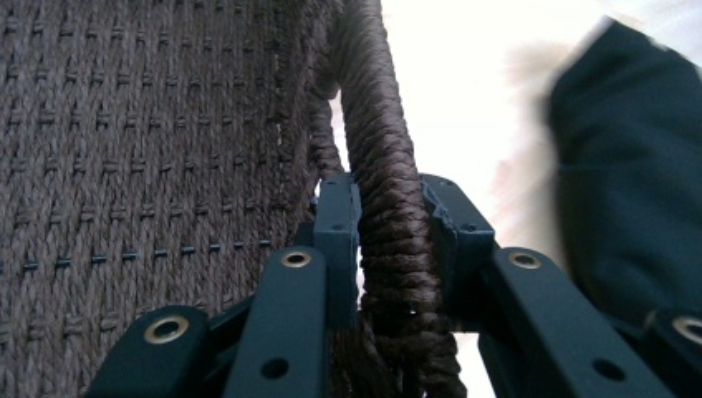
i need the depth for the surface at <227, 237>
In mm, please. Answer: About 175 mm.
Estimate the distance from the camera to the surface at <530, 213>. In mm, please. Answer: About 240 mm.
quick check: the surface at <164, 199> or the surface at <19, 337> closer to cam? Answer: The surface at <19, 337>.
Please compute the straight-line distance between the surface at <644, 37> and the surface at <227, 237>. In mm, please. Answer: About 275 mm.
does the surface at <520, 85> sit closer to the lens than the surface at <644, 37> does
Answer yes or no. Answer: No.
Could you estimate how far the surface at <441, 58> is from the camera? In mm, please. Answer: About 265 mm.
